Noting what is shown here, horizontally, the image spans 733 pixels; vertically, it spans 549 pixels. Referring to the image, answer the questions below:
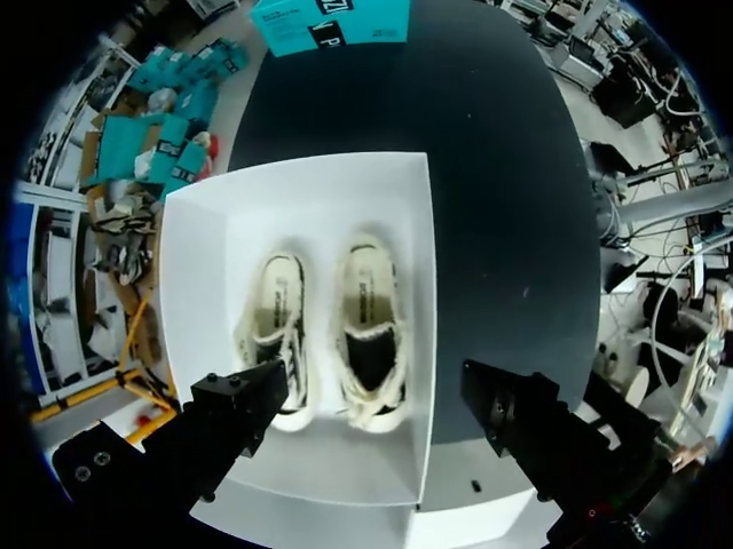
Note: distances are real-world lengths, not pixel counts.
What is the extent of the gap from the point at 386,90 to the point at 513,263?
0.354 meters

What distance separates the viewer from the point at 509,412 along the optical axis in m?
0.063

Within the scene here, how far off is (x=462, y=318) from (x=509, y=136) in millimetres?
321

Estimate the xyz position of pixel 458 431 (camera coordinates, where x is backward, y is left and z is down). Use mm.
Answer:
(-329, -142, 250)

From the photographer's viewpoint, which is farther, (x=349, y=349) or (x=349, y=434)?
(x=349, y=434)

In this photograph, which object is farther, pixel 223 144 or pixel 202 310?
pixel 223 144

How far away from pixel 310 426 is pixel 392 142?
46.2 cm

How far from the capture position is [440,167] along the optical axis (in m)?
0.321

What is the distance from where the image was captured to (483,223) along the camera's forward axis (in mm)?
320

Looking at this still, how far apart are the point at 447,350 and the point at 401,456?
0.176m

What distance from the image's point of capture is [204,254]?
0.281 m

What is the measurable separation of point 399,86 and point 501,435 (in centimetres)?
46.9

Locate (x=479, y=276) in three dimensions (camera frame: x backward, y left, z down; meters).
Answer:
(-0.323, -0.151, -0.008)

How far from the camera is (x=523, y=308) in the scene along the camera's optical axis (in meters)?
0.321

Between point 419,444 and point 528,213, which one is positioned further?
point 528,213

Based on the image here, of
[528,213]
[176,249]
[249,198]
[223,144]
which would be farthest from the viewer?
[223,144]

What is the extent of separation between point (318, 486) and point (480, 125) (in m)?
0.589

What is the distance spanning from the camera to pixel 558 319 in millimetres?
319

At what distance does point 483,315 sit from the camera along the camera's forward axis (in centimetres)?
32.4

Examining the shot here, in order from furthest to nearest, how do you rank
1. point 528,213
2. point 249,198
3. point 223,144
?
point 223,144 → point 528,213 → point 249,198

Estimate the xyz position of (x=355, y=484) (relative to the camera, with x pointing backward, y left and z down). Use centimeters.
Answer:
(-23.1, 2.3, 26.3)

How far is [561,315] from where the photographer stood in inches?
12.53

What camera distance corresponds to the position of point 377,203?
31.5 cm
